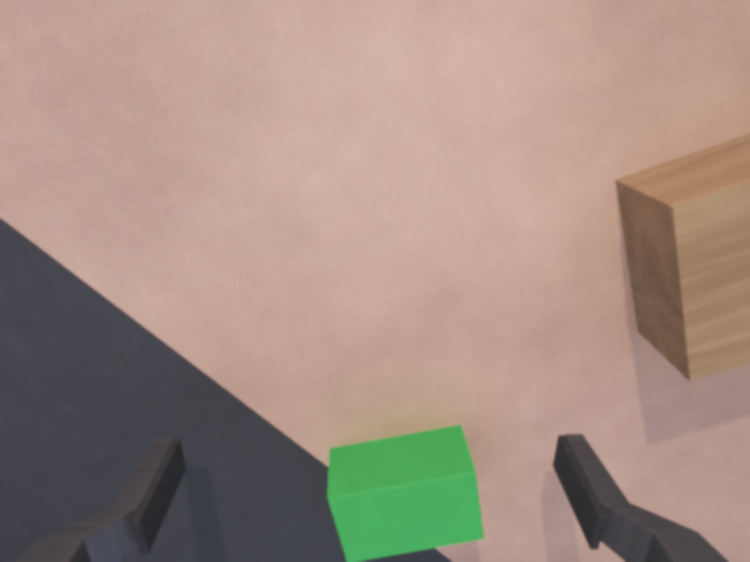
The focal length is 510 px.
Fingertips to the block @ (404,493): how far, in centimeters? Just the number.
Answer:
1.5
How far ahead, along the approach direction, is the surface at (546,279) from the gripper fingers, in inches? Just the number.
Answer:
0.6
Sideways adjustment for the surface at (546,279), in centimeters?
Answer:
right by 4.9
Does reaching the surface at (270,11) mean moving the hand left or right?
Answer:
left
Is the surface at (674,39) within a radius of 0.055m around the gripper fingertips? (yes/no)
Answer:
no
